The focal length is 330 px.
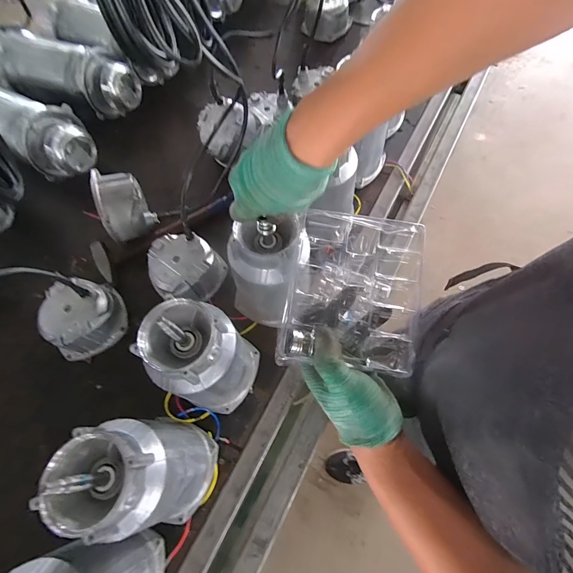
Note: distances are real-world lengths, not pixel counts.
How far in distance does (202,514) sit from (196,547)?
0.039 metres

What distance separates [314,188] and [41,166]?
690 millimetres

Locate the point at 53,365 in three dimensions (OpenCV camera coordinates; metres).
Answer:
(-0.440, 0.149, 0.620)

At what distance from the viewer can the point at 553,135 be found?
71.73 inches

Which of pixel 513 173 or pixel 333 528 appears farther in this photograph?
pixel 513 173

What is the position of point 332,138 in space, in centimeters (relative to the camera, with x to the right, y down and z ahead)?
(3.9, -12.5, 27.7)

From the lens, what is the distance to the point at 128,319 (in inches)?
24.99

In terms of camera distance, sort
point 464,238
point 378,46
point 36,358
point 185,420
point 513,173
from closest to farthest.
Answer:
point 378,46 → point 185,420 → point 36,358 → point 464,238 → point 513,173

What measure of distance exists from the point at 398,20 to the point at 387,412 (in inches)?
12.41

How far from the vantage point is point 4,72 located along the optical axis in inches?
31.46

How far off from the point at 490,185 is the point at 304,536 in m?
1.822

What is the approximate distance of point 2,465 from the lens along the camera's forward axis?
530 mm

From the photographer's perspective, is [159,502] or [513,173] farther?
[513,173]

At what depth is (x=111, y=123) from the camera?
861 mm

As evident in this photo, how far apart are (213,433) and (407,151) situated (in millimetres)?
728

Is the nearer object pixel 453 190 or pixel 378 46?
pixel 378 46

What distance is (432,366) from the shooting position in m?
0.336

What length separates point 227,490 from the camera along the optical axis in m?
0.492

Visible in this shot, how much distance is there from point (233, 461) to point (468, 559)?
1.131 feet

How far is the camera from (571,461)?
15.9cm

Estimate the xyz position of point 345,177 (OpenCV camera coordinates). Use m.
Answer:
(0.095, -0.176, 0.530)

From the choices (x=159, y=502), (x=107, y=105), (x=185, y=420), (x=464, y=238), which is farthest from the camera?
(x=464, y=238)

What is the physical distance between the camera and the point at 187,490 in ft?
1.415
